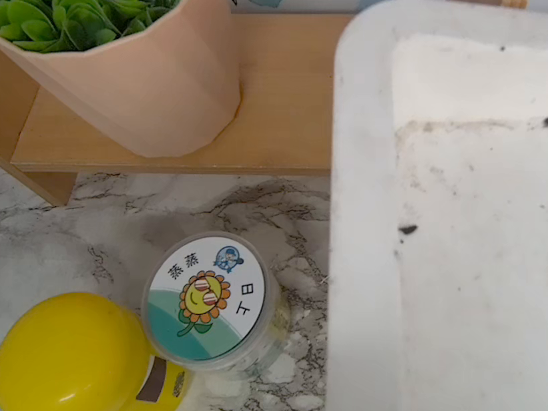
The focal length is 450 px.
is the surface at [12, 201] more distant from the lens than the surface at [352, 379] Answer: yes
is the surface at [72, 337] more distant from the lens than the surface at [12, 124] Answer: no
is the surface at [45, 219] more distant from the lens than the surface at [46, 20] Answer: yes
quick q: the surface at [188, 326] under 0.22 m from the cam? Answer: no
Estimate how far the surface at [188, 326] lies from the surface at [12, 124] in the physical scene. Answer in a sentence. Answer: The surface at [12, 124] and the surface at [188, 326] are 0.219 m apart.
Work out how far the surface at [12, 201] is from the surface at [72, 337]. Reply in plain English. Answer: Straight-line distance, the surface at [12, 201] to the surface at [72, 337]: 0.236 m.
